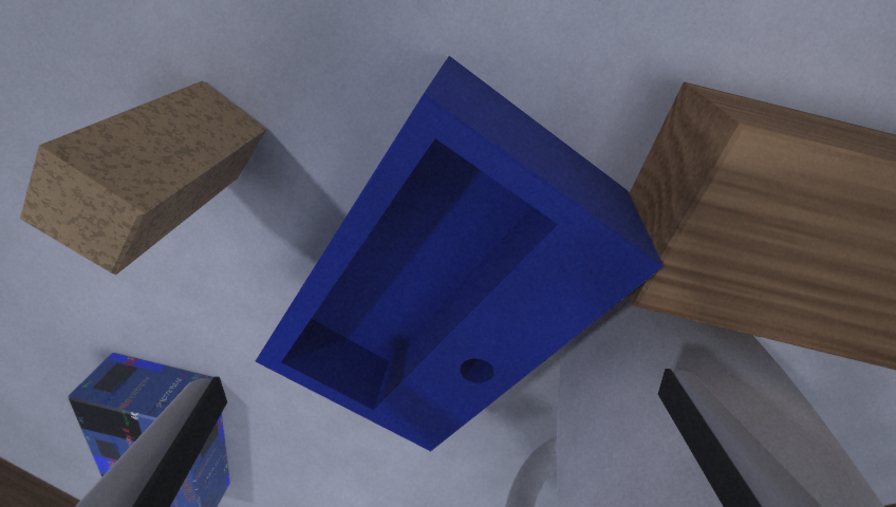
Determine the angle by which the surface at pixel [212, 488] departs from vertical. 0°
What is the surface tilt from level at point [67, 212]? 0°
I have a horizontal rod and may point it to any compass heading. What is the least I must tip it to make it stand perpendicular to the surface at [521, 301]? 90°
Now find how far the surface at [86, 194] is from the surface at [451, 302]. 3 in
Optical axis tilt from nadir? 34°
